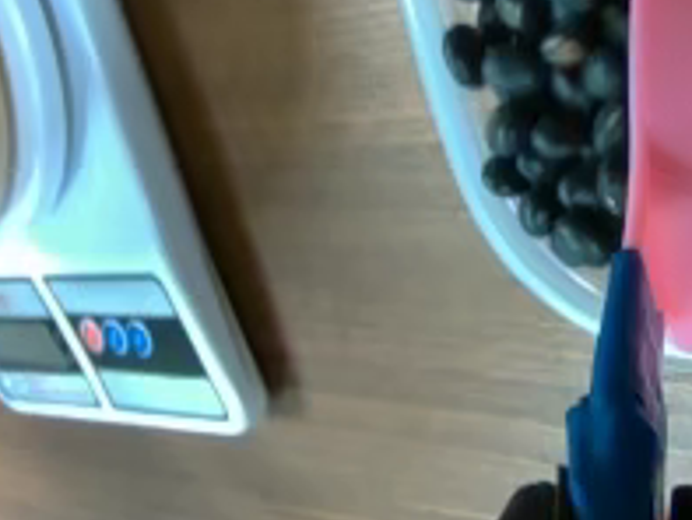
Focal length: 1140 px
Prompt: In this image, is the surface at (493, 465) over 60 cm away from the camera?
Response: Nope.

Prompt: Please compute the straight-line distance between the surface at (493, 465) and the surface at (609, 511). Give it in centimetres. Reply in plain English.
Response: The surface at (493, 465) and the surface at (609, 511) sit about 26 cm from each other.

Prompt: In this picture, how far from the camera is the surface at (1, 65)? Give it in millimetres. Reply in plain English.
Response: The surface at (1, 65) has a depth from the camera of 348 mm.

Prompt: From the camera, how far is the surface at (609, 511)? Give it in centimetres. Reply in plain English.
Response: The surface at (609, 511) has a depth from the camera of 8 cm.

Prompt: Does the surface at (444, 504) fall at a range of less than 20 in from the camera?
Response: Yep.

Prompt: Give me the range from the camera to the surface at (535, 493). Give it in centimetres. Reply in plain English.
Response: Along the camera's viewing axis, the surface at (535, 493) is 9 cm out.

